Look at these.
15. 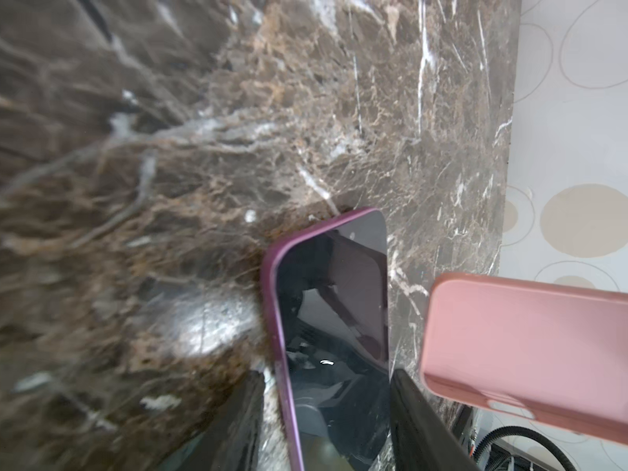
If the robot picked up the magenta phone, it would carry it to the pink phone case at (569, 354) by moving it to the right in the frame.
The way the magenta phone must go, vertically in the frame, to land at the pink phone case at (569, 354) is down.
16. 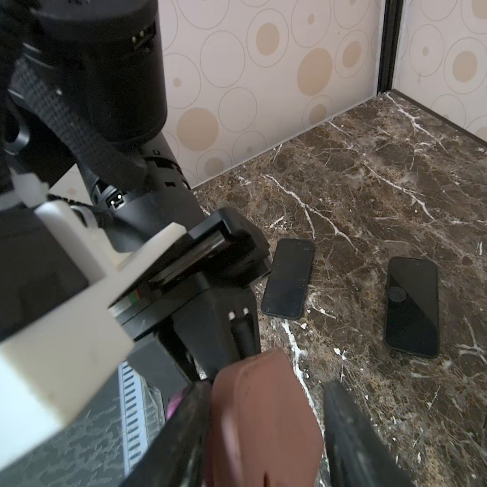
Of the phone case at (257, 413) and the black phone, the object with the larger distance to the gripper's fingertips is the black phone.
